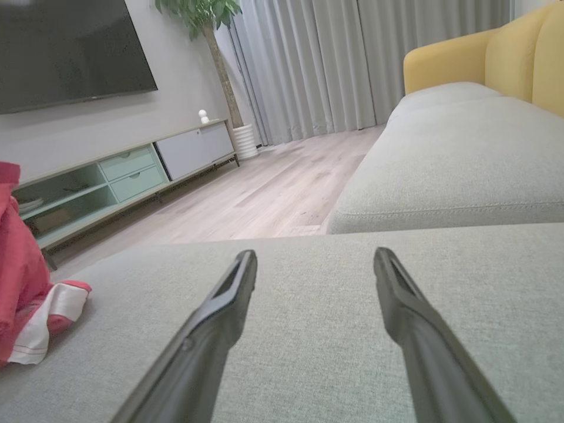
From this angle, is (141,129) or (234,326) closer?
(234,326)

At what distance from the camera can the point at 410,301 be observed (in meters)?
0.08

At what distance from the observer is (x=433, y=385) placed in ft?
0.19

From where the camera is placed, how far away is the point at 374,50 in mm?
3128

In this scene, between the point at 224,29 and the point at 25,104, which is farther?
the point at 224,29

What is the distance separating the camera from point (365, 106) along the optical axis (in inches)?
132.90

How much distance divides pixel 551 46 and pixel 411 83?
5.110 feet

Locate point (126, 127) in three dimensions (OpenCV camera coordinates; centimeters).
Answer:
(-126.9, -67.9, 254.4)

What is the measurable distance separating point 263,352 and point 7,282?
27.7 cm

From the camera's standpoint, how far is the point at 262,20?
11.602 feet

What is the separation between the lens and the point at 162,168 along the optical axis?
2.38 metres

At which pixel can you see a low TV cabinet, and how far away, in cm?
(128, 176), 214.6 cm

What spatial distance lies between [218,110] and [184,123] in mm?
571

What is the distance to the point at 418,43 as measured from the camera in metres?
2.92

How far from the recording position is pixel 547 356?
0.14 meters

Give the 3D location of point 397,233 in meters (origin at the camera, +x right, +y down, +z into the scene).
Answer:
(0.144, 0.027, 0.347)

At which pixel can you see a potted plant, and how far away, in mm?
[205, 17], 3080 mm

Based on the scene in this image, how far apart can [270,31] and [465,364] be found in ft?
13.41

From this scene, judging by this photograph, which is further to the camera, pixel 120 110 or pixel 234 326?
pixel 120 110
